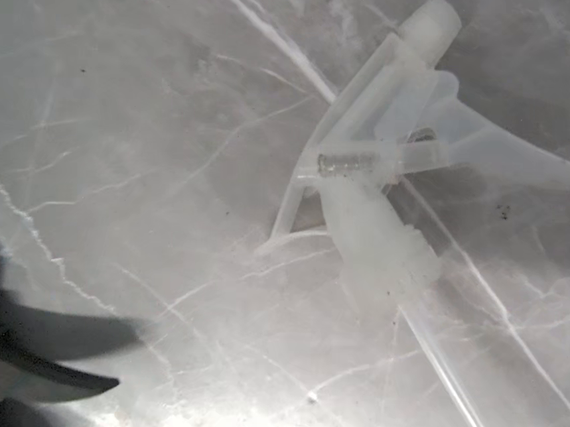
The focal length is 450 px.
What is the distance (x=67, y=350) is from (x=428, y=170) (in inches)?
5.96

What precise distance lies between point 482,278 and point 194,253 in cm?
10.4

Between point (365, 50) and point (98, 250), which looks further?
point (98, 250)

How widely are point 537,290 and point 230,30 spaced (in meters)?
0.135

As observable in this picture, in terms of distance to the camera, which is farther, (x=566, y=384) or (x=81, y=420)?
(x=81, y=420)

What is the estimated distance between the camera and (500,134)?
14.5cm

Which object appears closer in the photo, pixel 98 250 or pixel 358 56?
pixel 358 56

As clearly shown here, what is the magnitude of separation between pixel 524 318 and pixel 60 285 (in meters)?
0.172

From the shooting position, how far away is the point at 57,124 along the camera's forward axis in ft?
0.578

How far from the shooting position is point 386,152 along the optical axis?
15.3 cm

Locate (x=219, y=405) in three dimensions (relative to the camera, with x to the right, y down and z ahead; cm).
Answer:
(-2.4, 6.9, 16.9)

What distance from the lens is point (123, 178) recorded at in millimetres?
172

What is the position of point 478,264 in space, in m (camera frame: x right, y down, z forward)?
(0.068, 0.017, 0.148)

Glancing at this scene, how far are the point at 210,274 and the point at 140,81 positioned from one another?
0.069m

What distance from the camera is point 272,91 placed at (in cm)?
16.0

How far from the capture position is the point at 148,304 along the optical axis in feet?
0.567

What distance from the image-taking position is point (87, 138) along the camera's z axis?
174 millimetres

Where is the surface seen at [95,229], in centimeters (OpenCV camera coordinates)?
(-6.9, 0.6, 17.5)

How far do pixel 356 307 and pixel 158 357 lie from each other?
0.257 feet

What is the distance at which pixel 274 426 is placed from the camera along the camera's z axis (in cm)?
16.5

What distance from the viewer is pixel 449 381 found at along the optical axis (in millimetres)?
151
